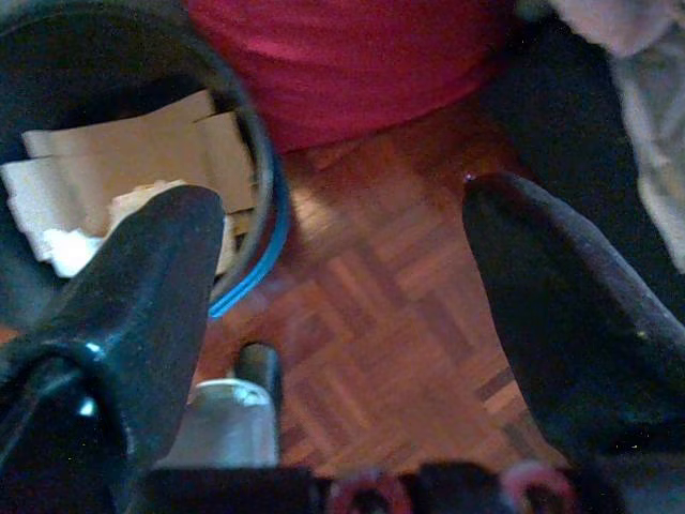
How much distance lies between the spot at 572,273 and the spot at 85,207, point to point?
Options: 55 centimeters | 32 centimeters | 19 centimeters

55 centimeters

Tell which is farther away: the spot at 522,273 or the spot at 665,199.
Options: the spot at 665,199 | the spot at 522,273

the spot at 665,199

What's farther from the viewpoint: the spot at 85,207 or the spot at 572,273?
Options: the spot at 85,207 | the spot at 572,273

the spot at 85,207

